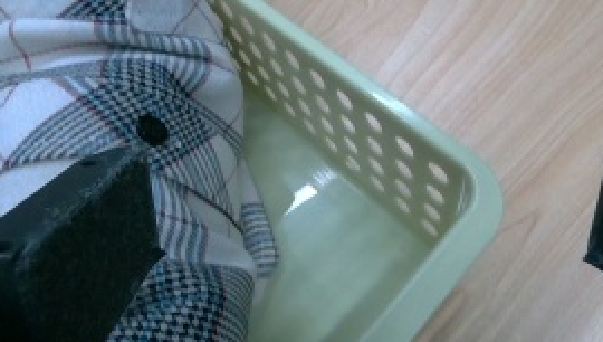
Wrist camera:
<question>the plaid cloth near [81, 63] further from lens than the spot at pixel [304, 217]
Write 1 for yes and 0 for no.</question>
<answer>0</answer>
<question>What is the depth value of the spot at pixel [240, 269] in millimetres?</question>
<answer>167</answer>
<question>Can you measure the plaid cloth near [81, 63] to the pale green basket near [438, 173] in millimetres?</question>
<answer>130</answer>
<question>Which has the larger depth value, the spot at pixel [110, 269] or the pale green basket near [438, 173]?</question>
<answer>pale green basket near [438, 173]</answer>
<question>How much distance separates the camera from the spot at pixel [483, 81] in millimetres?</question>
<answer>250</answer>
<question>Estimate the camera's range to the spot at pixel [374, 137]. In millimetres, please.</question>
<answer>181</answer>
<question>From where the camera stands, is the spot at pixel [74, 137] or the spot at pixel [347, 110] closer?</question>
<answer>spot at pixel [74, 137]</answer>
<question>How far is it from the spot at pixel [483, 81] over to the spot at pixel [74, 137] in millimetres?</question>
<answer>196</answer>
